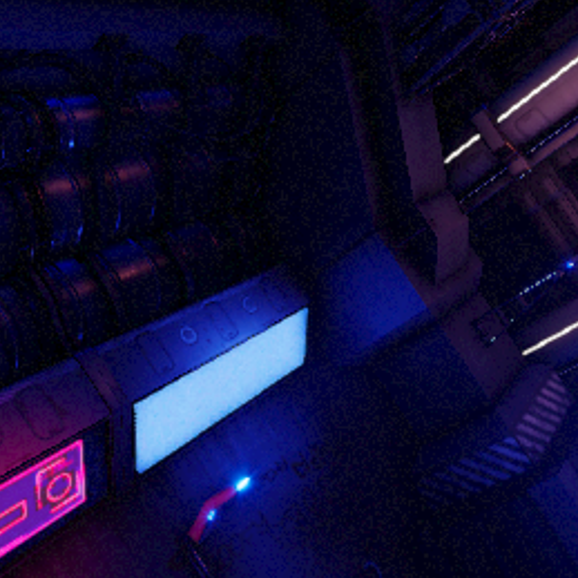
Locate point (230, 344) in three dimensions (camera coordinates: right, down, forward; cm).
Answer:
(-86, 93, 1284)

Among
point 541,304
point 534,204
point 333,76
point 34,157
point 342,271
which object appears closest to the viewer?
point 34,157

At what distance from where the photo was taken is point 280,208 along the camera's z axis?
47.9ft

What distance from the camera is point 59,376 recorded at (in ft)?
35.3

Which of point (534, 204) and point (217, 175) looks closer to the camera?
point (217, 175)

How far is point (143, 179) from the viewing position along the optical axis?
12278 mm

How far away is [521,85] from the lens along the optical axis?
46.7 feet

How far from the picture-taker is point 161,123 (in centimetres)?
1073

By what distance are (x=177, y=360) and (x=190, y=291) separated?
5.18 ft

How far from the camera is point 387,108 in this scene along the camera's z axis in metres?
13.2

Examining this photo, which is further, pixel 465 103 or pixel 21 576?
pixel 465 103

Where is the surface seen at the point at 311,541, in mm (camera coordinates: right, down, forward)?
(535, 4504, 13267)

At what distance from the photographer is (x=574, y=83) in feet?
44.2

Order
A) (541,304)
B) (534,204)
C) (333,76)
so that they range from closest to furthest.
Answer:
(333,76) < (534,204) < (541,304)

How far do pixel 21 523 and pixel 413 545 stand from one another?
7594mm

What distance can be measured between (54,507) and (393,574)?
6.65m

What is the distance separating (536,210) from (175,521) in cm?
981

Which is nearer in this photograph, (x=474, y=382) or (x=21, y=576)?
(x=21, y=576)

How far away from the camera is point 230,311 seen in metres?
13.2

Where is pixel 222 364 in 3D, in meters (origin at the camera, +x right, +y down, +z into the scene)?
(-1.01, 1.27, 12.89)

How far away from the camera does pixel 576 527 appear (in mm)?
12143

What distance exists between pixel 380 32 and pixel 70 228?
6.30 metres

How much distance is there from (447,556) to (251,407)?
4.96m
